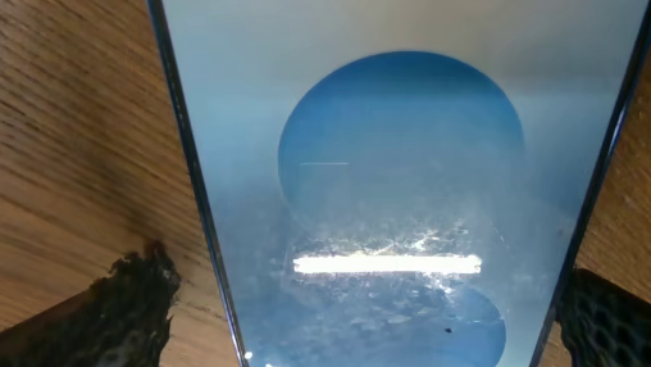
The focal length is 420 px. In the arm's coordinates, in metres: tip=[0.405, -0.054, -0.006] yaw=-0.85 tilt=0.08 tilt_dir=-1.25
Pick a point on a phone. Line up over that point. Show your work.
Phone: at (401, 48)
Going straight down, the gripper lands at: (368, 288)
Error right in the image ≈ 0.005 m
Error up in the image ≈ 0.057 m
Image right, in the arm's axes = (cos(yaw), sin(yaw)) = (cos(-0.85), sin(-0.85)) = (0.660, -0.751)
Image up, in the arm's axes = (-sin(yaw), cos(yaw)) = (0.751, 0.660)
Move = error right × image right + error up × image up = 0.005 × (0.660, -0.751) + 0.057 × (0.751, 0.660) = (0.046, 0.034) m
Goal = tip + move = (0.405, -0.054) + (0.046, 0.034) = (0.451, -0.020) m
Distance to move = √(0.046² + 0.034²) = 0.057 m
Already lined up (within 0.02 m)? 0.057 ≥ 0.02, so no
